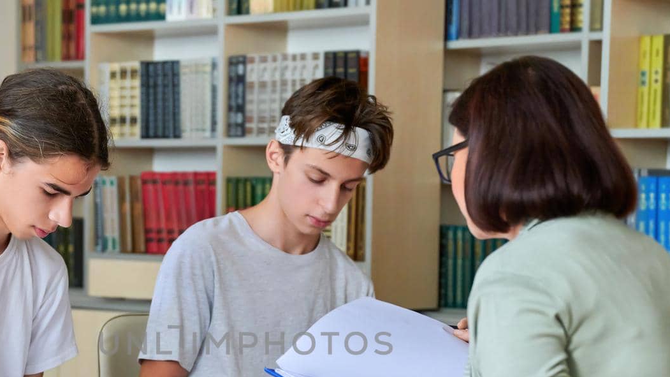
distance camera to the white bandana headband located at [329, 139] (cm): 265.0
